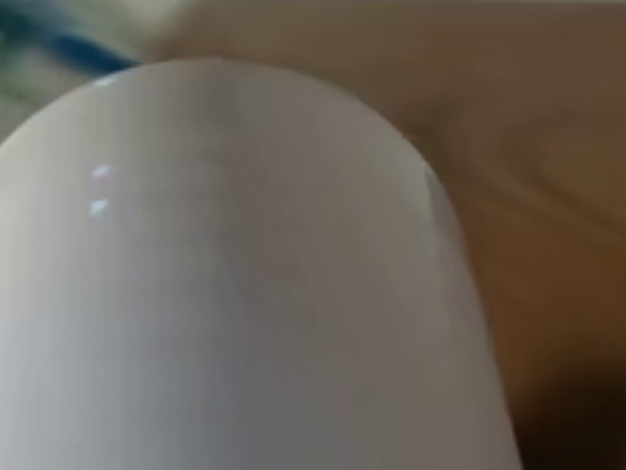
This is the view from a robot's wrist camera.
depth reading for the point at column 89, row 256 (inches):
3
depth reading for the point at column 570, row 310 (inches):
17
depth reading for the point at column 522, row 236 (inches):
19
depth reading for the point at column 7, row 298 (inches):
3
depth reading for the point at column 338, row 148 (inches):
4
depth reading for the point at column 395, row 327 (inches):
3
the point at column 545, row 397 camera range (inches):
17
